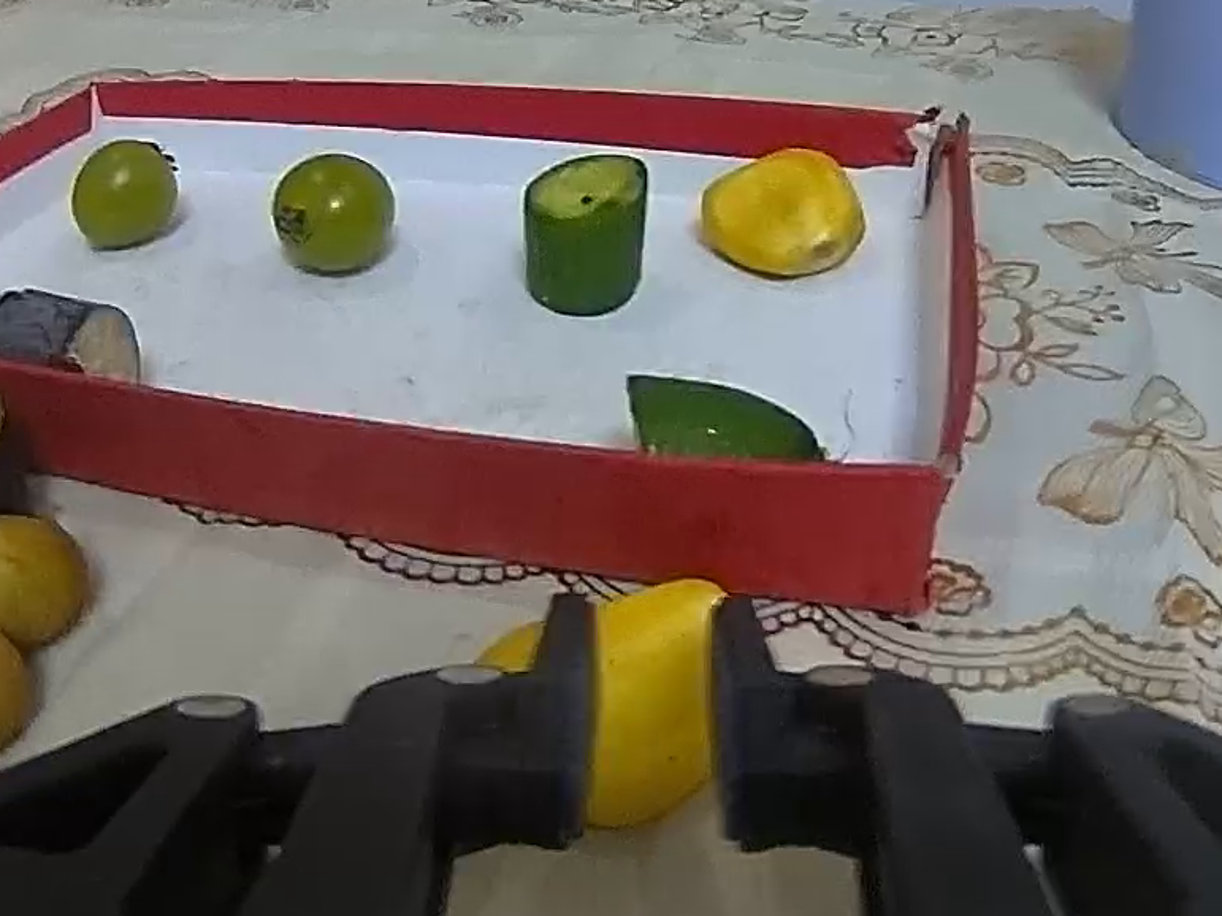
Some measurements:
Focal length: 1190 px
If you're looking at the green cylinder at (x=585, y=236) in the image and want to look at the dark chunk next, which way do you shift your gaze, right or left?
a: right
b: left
b
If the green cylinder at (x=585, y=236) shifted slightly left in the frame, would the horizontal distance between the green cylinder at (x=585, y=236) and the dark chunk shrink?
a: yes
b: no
a
